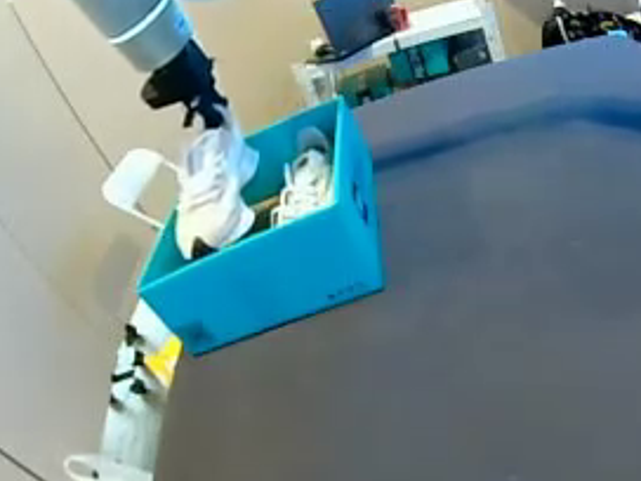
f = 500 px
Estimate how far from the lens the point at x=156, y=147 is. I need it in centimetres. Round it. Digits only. 270
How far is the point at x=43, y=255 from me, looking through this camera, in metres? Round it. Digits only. 1.95
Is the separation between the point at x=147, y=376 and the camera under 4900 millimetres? Yes.
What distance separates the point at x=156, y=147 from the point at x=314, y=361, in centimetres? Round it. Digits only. 241
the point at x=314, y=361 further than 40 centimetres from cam Yes.
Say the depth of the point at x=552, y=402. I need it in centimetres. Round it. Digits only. 40
